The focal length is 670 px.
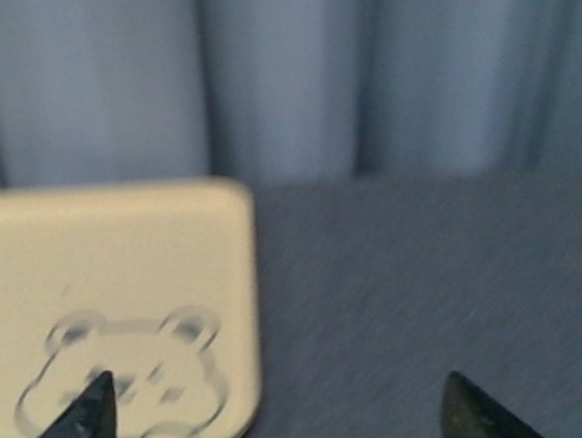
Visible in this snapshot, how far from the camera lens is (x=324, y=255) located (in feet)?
1.401

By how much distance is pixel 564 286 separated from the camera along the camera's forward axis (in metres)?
0.397

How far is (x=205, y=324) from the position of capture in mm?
370

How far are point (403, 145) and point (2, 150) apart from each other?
0.310 metres

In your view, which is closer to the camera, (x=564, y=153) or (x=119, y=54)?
(x=119, y=54)

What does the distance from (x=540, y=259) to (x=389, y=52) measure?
18.2 centimetres

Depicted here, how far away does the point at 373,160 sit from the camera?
0.541 meters

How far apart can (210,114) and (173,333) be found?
0.206 m

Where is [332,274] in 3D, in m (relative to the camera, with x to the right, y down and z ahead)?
(0.025, 0.034, 0.412)

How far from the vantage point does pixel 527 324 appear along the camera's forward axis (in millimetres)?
372

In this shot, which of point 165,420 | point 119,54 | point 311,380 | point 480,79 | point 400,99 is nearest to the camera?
point 165,420

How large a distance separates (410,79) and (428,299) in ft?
0.613

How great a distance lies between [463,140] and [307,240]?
0.155 metres

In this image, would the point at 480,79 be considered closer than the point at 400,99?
Yes

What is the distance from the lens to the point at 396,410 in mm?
326

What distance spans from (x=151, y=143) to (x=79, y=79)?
0.223 ft

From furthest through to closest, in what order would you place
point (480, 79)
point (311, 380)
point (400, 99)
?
point (400, 99) > point (480, 79) > point (311, 380)

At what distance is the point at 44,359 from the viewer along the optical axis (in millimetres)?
349

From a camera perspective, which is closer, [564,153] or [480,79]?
[480,79]

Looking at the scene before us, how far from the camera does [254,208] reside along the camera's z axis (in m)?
0.472

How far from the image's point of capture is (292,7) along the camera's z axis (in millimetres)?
438

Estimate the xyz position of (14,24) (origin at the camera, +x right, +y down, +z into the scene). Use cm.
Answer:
(-18.3, -13.0, 42.8)

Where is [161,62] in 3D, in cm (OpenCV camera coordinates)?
(-8.7, -10.5, 44.6)
